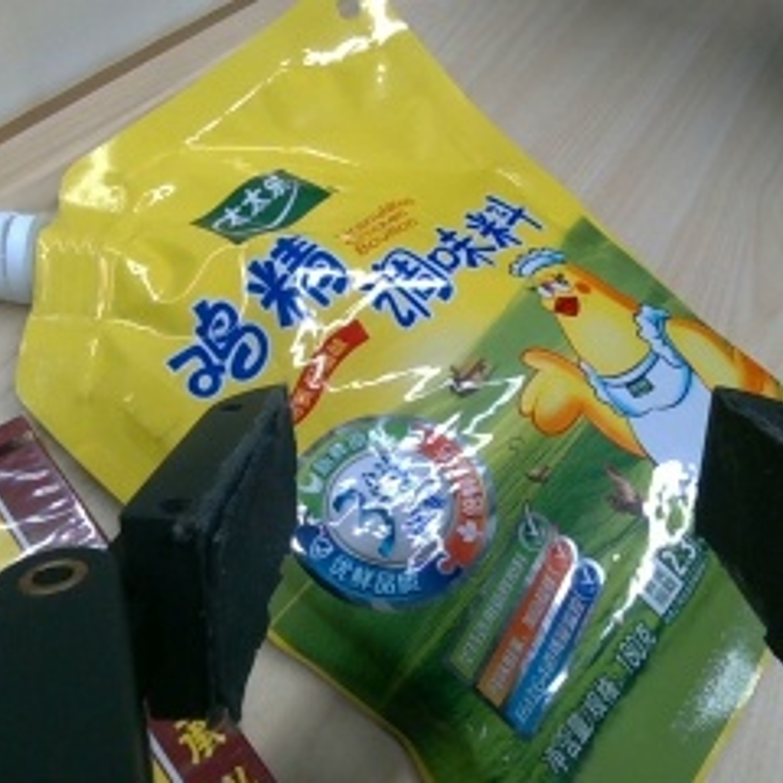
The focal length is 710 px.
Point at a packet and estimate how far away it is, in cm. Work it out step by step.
Pixel: (308, 236)
Edge pixels: (125, 129), (731, 714)
Apparent span = √((731 - 125)² + (714 - 129)²) = 842 px
Real span ≈ 20.2 cm
Depth = focal length × real span / apparent span = 710 × 20.2 / 842 = 17.0 cm
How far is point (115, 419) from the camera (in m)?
0.151
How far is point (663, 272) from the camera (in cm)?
22.7
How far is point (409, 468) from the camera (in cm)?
14.9
